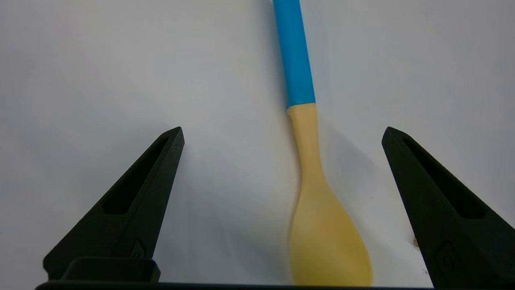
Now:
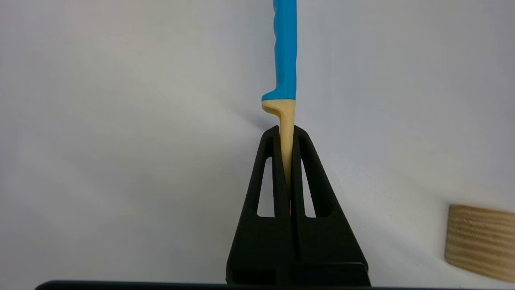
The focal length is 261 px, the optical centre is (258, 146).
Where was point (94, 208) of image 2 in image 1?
[82, 145]
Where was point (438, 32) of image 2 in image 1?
[423, 51]
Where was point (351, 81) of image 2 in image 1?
[344, 77]
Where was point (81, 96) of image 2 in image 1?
[91, 39]
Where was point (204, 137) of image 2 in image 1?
[203, 99]
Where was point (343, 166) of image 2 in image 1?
[326, 150]
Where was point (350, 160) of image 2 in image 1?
[333, 145]
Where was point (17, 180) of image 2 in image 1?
[8, 105]
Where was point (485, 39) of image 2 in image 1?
[460, 66]
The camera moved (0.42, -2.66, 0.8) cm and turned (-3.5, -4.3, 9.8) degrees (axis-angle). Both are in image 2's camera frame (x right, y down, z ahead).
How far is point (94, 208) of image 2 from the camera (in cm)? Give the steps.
Match in image 1: (82, 145)
Lens distortion: small
With the camera's turn undone = (82, 145) rotated by (3.5, 4.3, -9.8) degrees = (110, 156)
Parallax in y = 156 − 208 = -52 px
Pixels from centre = 156 − 146 = 10 px
Depth = (focal length × move down − pixels from centre × move ahead) ÷ parallax = (261 × (-2.66) − 10 × 0.8) ÷ (-52) = (-694.26 − 8) ÷ (-52) = -702.26 ÷ (-52) = 13.5 cm
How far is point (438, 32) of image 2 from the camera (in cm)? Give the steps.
Match in image 1: (423, 51)
Lens distortion: small
With the camera's turn undone = (423, 51) rotated by (3.5, 4.3, -9.8) degrees = (435, -4)
Parallax in y = -4 − 32 = -36 px
Pixels from centre = -4 − 146 = -150 px
Depth = (focal length × move down − pixels from centre × move ahead) ÷ parallax = (261 × (-2.66) − (-150) × 0.8) ÷ (-36) = (-694.26 − (-120)) ÷ (-36) = -574.26 ÷ (-36) = 16.0 cm
